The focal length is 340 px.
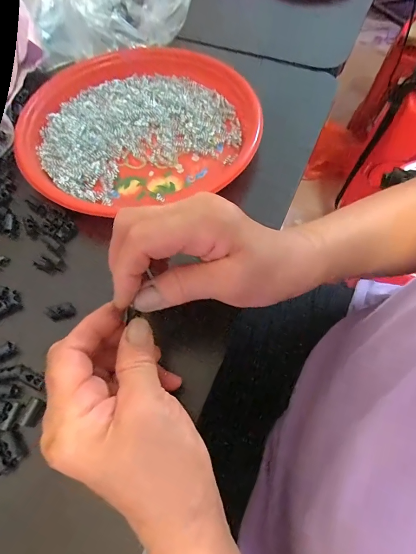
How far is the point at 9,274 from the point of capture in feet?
0.94

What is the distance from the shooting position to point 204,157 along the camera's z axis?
0.34m

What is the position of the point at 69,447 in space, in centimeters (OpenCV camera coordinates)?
(-6.3, 7.7, 15.2)

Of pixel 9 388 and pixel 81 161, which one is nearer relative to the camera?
pixel 9 388

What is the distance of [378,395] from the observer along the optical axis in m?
0.21

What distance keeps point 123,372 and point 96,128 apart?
26.9 centimetres

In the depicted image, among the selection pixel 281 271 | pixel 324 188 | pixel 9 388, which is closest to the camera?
pixel 281 271

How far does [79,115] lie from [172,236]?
0.26 meters

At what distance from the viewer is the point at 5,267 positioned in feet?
0.95

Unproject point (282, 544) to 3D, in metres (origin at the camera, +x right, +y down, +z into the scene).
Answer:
(0.054, 0.191, 0.240)

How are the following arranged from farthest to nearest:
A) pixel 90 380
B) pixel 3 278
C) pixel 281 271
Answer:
pixel 3 278
pixel 281 271
pixel 90 380

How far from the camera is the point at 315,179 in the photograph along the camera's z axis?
4.313 ft

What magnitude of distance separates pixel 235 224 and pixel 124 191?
0.573 ft

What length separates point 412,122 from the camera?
31.40 inches

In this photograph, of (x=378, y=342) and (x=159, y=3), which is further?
(x=159, y=3)

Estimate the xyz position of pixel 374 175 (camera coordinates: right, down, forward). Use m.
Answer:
(0.473, -0.290, 0.954)

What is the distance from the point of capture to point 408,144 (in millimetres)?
847

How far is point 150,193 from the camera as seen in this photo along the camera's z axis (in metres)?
0.32

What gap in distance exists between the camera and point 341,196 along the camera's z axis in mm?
1112

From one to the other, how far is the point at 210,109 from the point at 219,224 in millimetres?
237

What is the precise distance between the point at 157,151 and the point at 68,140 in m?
0.09

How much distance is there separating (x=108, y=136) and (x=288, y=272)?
0.25 meters

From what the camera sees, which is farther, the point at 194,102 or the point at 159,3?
the point at 159,3
